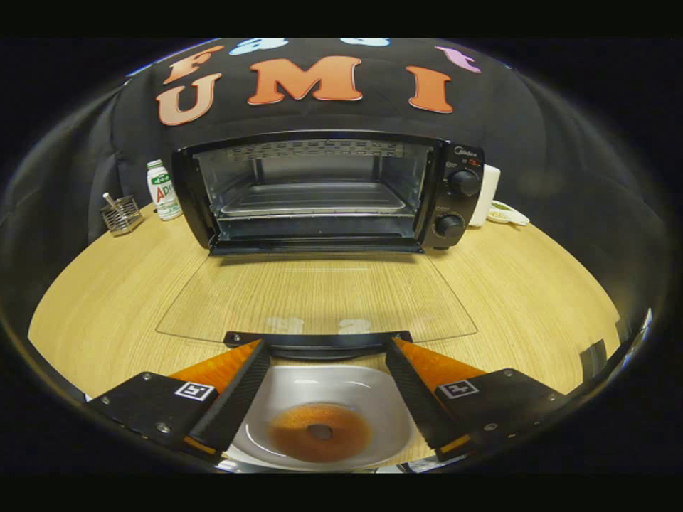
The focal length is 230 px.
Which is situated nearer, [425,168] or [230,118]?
[425,168]

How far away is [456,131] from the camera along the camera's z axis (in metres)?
0.695

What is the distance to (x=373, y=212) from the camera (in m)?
0.282

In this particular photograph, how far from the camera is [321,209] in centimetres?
27.8

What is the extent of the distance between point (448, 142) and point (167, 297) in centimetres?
38.5

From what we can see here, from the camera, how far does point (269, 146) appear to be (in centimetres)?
22.0

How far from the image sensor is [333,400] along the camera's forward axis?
0.135m

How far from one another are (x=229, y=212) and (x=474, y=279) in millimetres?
333

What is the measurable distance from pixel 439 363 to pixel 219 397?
10.9cm

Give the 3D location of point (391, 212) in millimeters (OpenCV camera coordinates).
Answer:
(63, -62, 281)

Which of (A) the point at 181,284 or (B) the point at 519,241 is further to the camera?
(B) the point at 519,241

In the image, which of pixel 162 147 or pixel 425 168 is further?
pixel 162 147

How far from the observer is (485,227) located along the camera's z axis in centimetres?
42.0

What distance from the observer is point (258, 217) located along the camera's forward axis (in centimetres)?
27.2

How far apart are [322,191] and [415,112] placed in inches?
25.37

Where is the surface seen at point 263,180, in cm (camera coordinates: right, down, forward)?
(-15.4, -17.7, 42.9)

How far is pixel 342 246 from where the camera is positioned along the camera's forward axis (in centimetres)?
28.8
